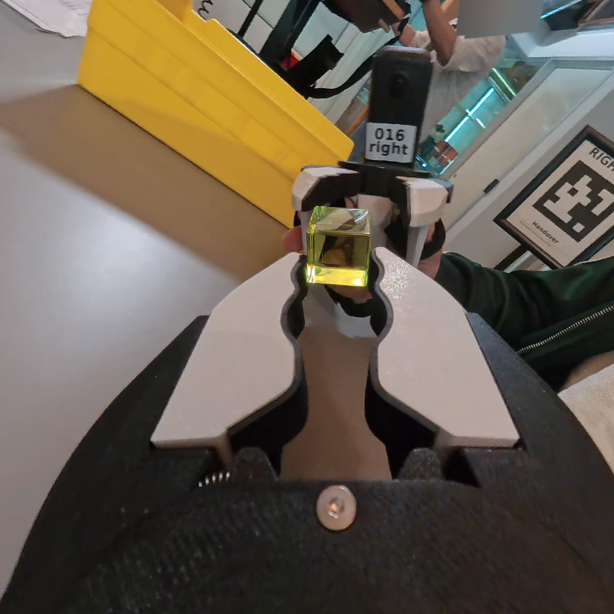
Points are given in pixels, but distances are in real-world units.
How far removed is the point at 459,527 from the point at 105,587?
0.047 m

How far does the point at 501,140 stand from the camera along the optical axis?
10.207 ft

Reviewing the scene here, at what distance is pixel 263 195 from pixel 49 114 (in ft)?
0.582

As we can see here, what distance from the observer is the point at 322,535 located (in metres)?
0.050

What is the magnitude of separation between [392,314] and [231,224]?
253 mm

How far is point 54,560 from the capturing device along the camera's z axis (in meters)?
0.056

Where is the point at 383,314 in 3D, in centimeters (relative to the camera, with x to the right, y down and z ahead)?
(2.4, 0.1, 9.6)

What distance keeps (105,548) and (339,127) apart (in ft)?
14.229

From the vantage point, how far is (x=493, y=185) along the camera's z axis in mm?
2781

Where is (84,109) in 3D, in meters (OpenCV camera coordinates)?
(-0.184, -0.170, 0.292)

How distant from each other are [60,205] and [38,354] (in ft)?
0.342

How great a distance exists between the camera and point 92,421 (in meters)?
0.147

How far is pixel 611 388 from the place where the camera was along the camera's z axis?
276 millimetres

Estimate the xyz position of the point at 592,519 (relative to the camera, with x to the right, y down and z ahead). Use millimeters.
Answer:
(45, 32, 50)

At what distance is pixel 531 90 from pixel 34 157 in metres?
4.314

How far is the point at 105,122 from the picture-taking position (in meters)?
0.297

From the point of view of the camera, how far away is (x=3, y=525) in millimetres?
117

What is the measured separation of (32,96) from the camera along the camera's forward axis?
260 mm
